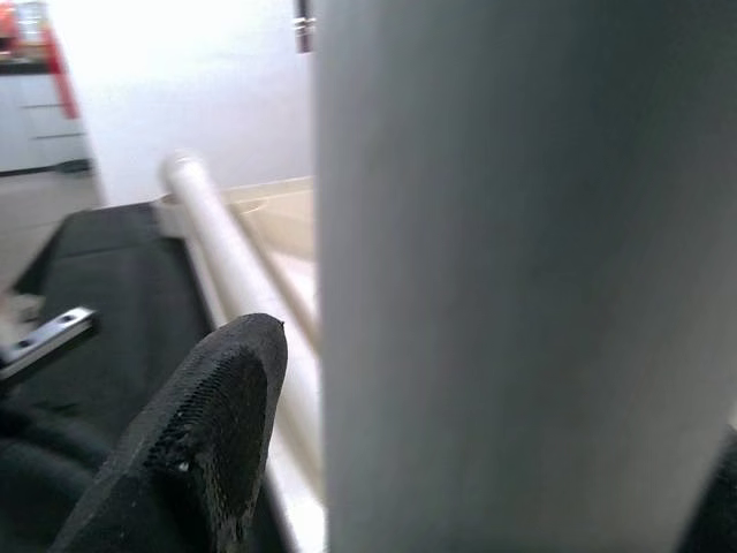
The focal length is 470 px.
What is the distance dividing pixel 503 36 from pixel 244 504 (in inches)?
2.90

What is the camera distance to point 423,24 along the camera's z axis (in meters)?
0.061

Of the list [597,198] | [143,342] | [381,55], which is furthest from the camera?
[143,342]

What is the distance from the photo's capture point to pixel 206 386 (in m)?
0.069

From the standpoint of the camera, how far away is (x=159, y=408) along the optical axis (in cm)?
6.6

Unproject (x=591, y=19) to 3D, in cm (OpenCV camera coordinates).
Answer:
(2.3, -2.6, 4.8)

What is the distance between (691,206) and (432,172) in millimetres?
28

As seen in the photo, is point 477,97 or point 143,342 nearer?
point 477,97

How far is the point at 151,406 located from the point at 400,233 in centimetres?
4.4

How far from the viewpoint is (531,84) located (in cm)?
5.1

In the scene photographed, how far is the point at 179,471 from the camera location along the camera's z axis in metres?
0.060

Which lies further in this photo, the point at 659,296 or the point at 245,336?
the point at 245,336

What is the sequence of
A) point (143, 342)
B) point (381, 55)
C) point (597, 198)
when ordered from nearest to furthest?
point (597, 198) < point (381, 55) < point (143, 342)

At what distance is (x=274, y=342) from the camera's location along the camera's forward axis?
89 millimetres

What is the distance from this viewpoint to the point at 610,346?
0.159ft

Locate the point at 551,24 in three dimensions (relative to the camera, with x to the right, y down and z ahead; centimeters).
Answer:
(2.0, -2.7, 5.0)

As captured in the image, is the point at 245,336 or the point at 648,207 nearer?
the point at 648,207

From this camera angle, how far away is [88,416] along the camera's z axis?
0.926 ft

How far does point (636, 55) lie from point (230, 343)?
70 millimetres

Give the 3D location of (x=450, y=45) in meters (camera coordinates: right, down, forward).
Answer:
(0.010, -0.027, 0.056)

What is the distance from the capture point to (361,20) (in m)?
0.066
